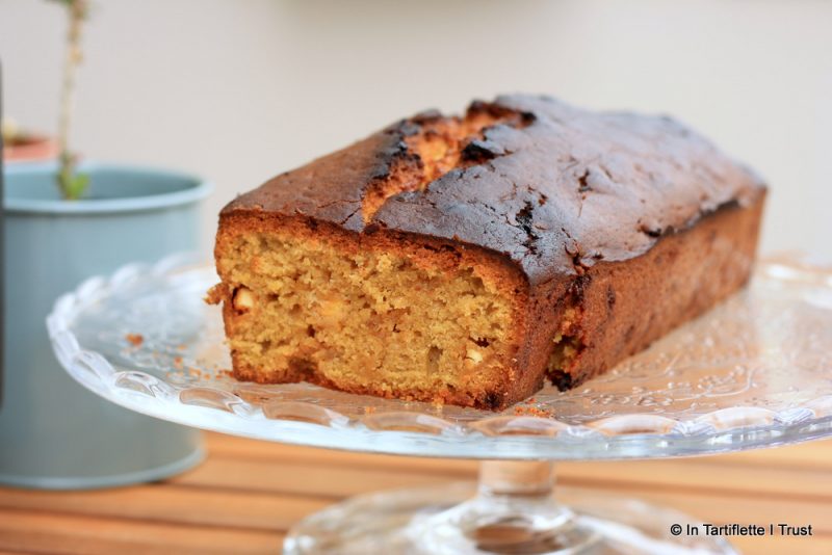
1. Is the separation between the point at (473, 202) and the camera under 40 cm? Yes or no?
No.
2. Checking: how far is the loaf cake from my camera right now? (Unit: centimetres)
56.9 cm.
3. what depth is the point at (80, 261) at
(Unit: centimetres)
73.4 cm.
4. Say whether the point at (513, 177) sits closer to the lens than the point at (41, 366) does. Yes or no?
Yes.
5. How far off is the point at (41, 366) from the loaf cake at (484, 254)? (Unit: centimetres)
25.2 cm.
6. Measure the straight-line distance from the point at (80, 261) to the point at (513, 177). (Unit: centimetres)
21.4 cm.
